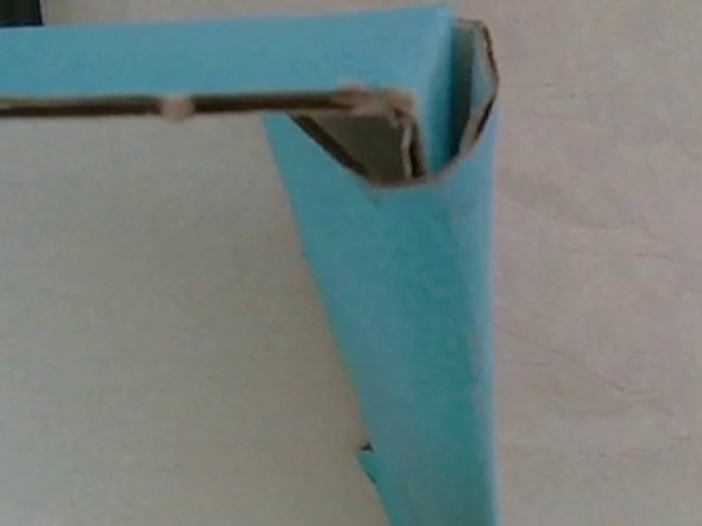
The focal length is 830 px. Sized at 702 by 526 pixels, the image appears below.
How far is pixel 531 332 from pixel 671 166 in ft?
0.26

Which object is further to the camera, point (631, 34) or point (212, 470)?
point (631, 34)

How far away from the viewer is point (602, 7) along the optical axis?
0.30 meters

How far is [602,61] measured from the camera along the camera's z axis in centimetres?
29.8

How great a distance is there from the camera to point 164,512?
26.6 cm

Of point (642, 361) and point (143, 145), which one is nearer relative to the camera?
point (642, 361)

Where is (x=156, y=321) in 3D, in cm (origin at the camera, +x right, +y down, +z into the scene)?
(-6.4, 2.0, 28.1)

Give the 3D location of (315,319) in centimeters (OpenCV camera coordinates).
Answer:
(-1.1, 1.9, 27.9)

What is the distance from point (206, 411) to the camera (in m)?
0.27

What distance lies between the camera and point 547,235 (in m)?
0.28

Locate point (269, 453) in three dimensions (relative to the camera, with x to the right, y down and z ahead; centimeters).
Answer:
(-2.6, 6.2, 26.9)

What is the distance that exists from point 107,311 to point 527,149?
15.3 cm

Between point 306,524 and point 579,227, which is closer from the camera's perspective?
point 306,524

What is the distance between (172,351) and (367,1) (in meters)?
0.14

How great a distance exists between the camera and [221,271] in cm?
28.4

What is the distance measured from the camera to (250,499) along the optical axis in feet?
0.87

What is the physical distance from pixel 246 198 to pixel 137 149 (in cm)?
4.1

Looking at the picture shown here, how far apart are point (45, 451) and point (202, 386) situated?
5.3 centimetres

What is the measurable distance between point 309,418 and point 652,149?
15.4 cm

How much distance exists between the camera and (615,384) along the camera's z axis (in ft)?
0.89

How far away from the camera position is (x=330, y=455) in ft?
0.88
